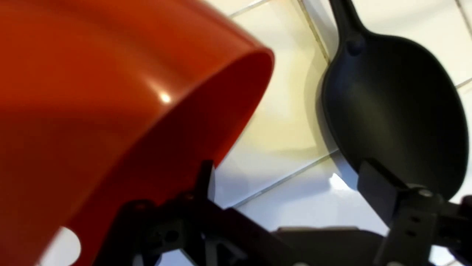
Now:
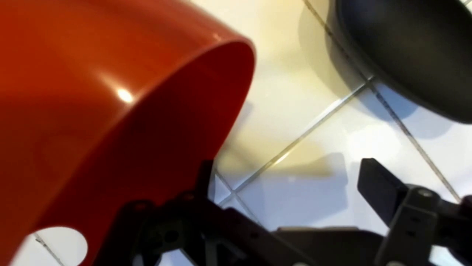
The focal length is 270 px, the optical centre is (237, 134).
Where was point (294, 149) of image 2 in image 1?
[286, 184]
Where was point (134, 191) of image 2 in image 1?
[123, 194]
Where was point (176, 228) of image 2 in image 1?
on the gripper
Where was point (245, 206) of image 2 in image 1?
hidden
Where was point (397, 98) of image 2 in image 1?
hidden
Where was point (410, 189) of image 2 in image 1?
on the gripper
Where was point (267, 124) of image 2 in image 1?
[265, 156]
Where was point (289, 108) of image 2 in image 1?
[289, 145]
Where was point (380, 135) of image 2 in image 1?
hidden
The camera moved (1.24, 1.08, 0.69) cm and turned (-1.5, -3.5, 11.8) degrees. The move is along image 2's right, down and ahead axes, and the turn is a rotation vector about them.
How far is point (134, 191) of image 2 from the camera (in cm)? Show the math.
Same point in image 1: (123, 194)
Lens distortion: small
With the camera's turn undone = (123, 194) rotated by (1.5, 3.5, -11.8) degrees = (156, 205)
Parallax in x = 156 - 134 = 22 px
Pixels from centre = 156 - 237 = -81 px
Depth = (focal length * move right - pixels from centre * move ahead) / parallax = (270 * 1.24 - (-81) * 0.69) / 22 = (334.8 - (-55.89)) / 22 = 390.69 / 22 = 17.8 cm
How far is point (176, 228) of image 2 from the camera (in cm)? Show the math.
Same point in image 1: it moves with the camera, so can't triangulate
Depth ~ 11.4 cm
